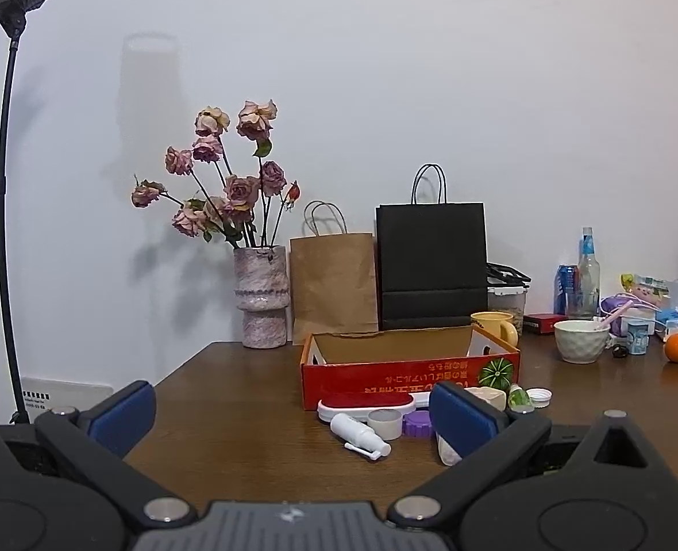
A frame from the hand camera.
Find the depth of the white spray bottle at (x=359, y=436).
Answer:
47.1cm.
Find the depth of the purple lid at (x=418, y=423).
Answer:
51.1cm.
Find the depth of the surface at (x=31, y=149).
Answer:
108.5cm.
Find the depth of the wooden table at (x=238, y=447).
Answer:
48.5cm.
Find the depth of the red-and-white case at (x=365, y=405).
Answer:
55.4cm.
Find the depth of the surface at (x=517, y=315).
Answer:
99.7cm.
